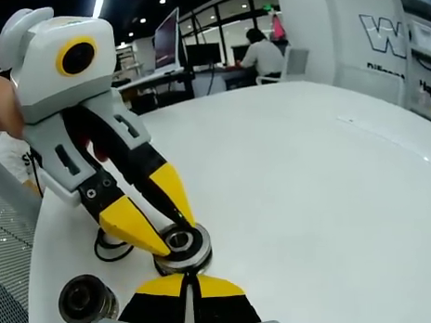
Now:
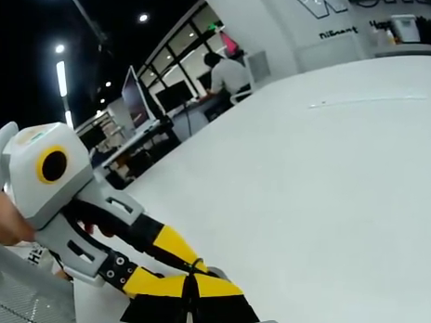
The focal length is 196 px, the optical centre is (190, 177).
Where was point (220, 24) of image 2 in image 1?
[277, 9]
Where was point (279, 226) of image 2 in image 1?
[281, 209]
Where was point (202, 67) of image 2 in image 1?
[241, 39]
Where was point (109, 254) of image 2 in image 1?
[97, 172]
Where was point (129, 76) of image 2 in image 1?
[170, 17]
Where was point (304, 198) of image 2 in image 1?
[312, 193]
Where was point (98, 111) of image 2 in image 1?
[123, 43]
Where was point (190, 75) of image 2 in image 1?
[226, 42]
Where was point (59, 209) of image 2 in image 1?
[61, 109]
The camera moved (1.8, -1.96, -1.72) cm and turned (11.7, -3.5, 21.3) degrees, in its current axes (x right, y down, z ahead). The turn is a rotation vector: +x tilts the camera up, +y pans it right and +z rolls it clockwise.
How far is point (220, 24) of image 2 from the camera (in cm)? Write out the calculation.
Match in image 1: (277, 9)
Lens distortion: too large to triangulate
Depth: about 244.8 cm
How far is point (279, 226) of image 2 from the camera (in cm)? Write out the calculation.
Match in image 1: (281, 209)
Lens distortion: too large to triangulate
Depth: about 16.4 cm
